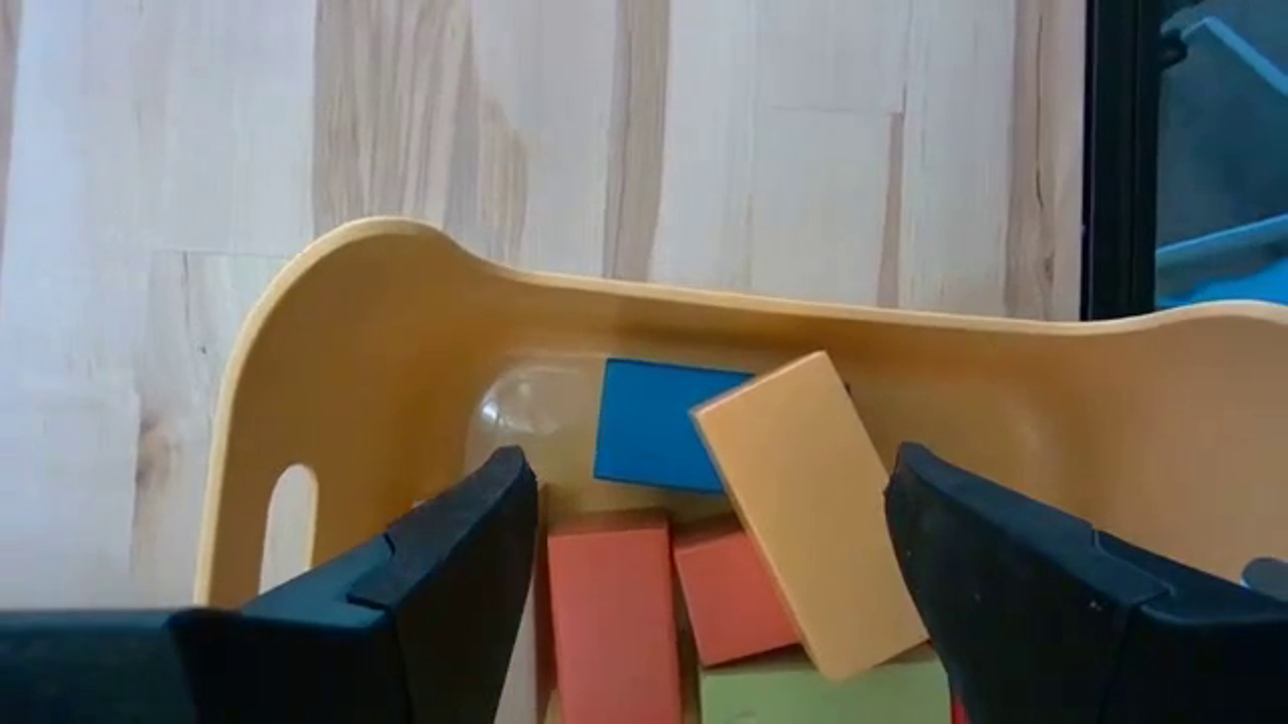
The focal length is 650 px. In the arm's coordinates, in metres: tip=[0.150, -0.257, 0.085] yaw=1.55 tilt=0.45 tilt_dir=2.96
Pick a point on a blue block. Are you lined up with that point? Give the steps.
Blue block: pixel (675, 425)
Where the gripper would land: (673, 464)
Gap right in the picture ≈ 0.001 m
Gap up in the picture ≈ 0.010 m
Picture right, in the arm's axes = (cos(yaw), sin(yaw)) = (cos(1.55), sin(1.55)) = (0.021, 1.000)
Picture up, in the arm's axes = (-sin(yaw), cos(yaw)) = (-1.000, 0.021)
Move = gap right · picture right + gap up · picture up = 0.001 · (0.021, 1.000) + 0.010 · (-1.000, 0.021) = (-0.010, 0.001) m
Goal = tip + move = (0.150, -0.257) + (-0.010, 0.001) = (0.140, -0.256) m
Length of the move = √((-0.010)² + 0.001²) = 0.010 m
Lined up (within 0.02 m)? 0.010 < 0.02, so yes
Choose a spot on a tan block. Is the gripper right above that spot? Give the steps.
Tan block: pixel (810, 511)
Where the gripper would land: (673, 464)
Gap right in the picture ≈ 0.026 m
Gap up in the picture ≈ -0.008 m
Picture right, in the arm's axes = (cos(yaw), sin(yaw)) = (cos(1.55), sin(1.55)) = (0.021, 1.000)
Picture up, in the arm's axes = (-sin(yaw), cos(yaw)) = (-1.000, 0.021)
Move = gap right · picture right + gap up · picture up = 0.026 · (0.021, 1.000) + (-0.008) · (-1.000, 0.021) = (0.009, 0.026) m
Goal = tip + move = (0.150, -0.257) + (0.009, 0.026) = (0.159, -0.231) m
Length of the move = √(0.009² + 0.026²) = 0.028 m
Lined up (within 0.02 m)? 0.028 ≥ 0.02, so no
